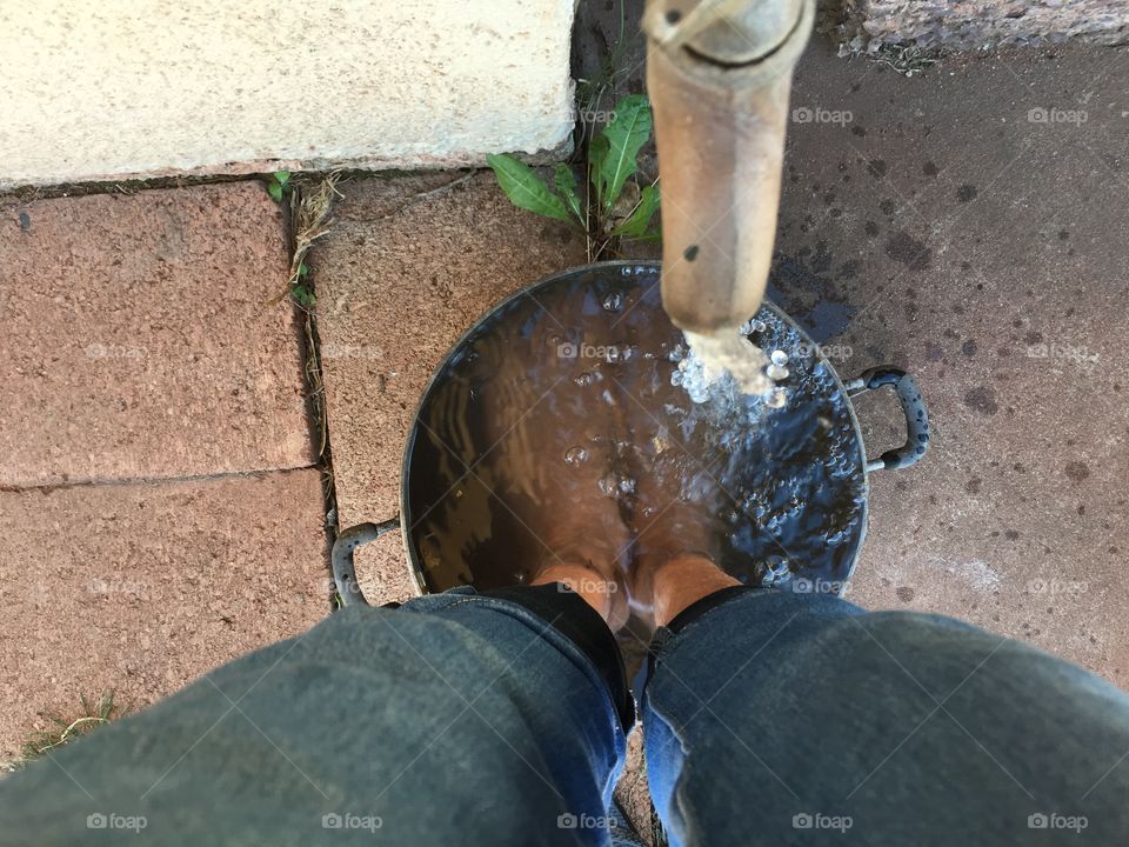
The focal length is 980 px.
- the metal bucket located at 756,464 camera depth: 0.864 m
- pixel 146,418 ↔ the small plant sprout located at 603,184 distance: 0.491 m
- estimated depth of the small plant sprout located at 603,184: 0.875 m
